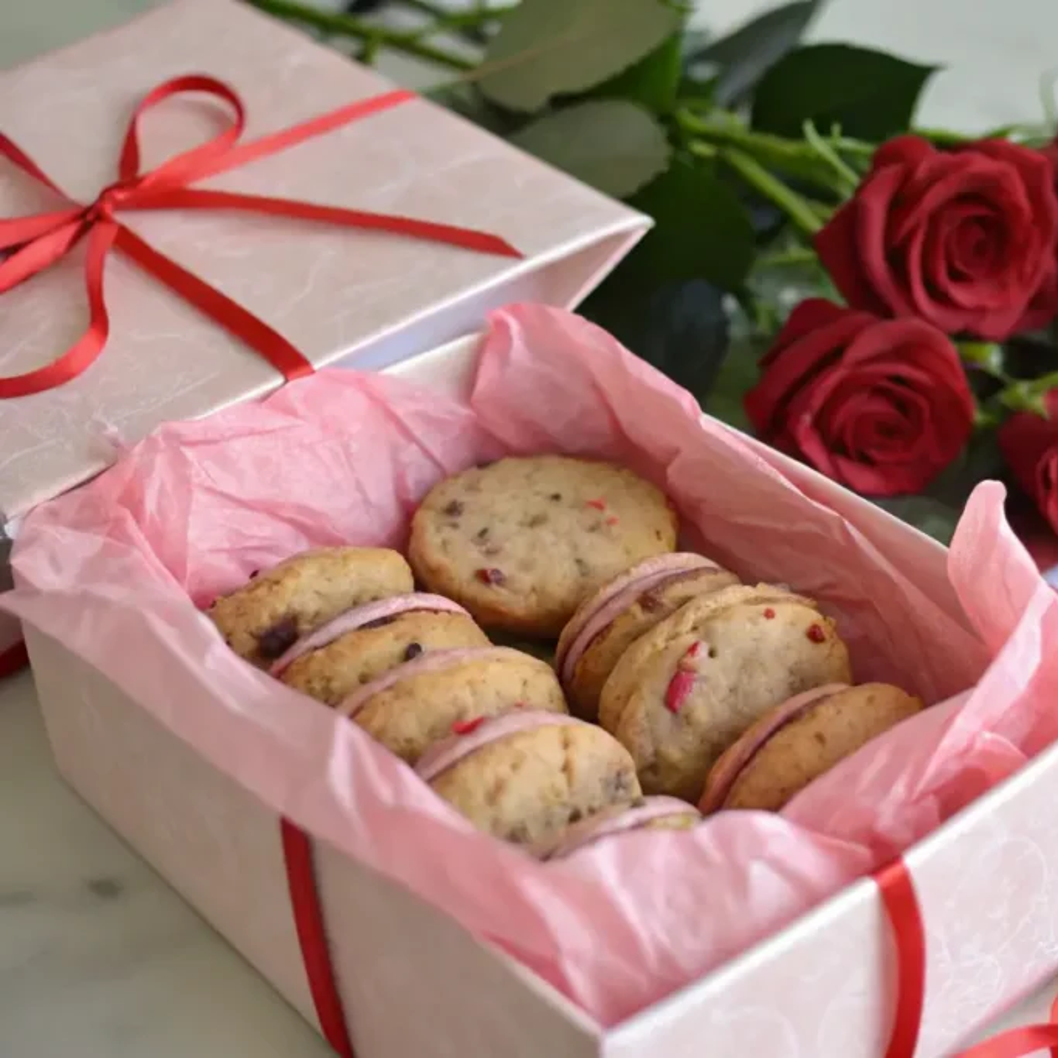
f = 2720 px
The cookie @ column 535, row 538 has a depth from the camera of 0.624 meters.
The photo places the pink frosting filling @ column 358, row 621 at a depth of 0.588 meters.
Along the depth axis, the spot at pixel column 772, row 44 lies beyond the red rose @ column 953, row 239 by 0.127 meters.
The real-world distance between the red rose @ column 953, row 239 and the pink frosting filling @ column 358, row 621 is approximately 0.188 meters.
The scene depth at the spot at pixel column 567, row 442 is 0.663 meters.
